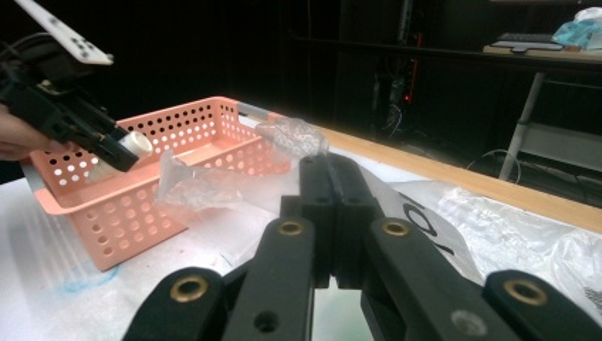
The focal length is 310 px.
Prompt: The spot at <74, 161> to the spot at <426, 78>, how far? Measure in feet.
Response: 6.0 feet

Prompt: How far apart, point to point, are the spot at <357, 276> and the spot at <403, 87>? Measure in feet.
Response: 6.7 feet

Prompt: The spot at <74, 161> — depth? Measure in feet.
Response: 1.4 feet

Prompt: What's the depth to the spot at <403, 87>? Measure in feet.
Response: 6.3 feet

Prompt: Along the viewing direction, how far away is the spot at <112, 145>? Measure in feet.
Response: 1.1 feet

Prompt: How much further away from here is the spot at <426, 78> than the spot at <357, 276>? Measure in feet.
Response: 5.7 feet

